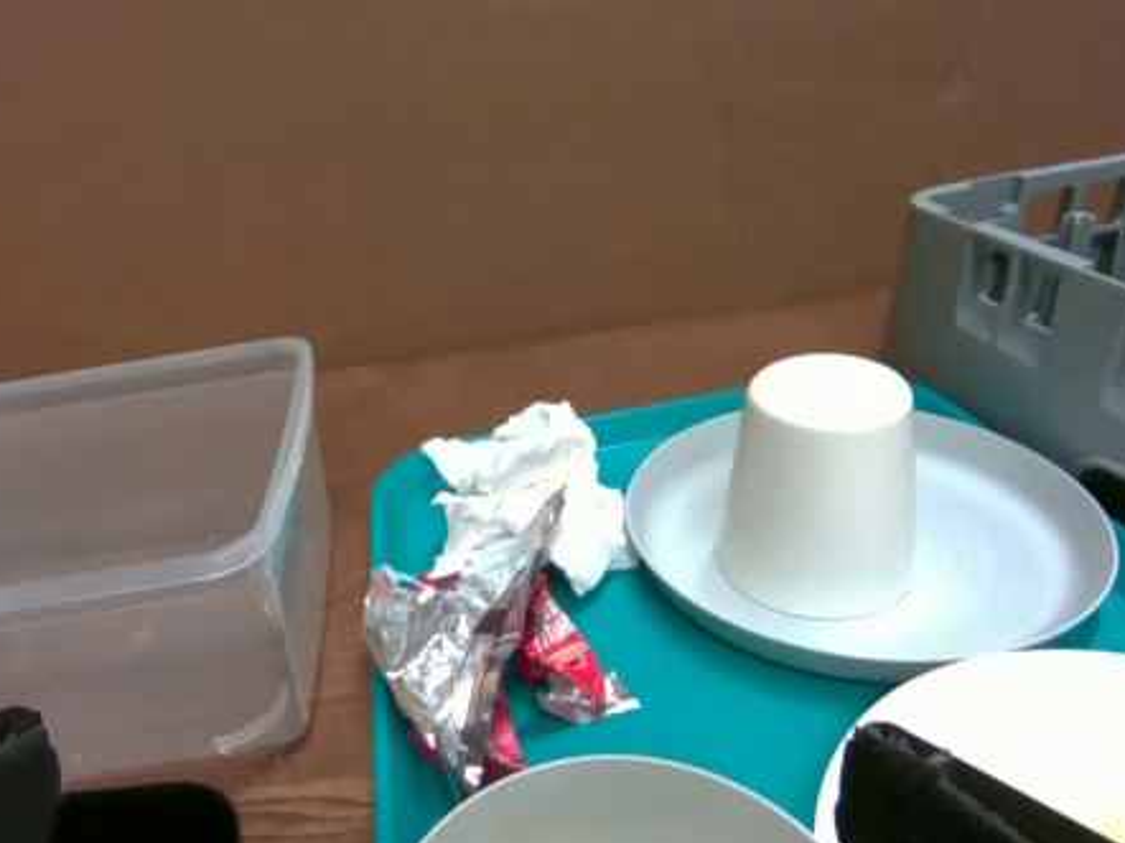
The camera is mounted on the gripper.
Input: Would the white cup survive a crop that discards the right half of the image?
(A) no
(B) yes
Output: (A)
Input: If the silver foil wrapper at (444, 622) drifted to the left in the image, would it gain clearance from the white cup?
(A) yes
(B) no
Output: (A)
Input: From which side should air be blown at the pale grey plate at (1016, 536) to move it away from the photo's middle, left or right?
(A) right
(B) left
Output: (B)
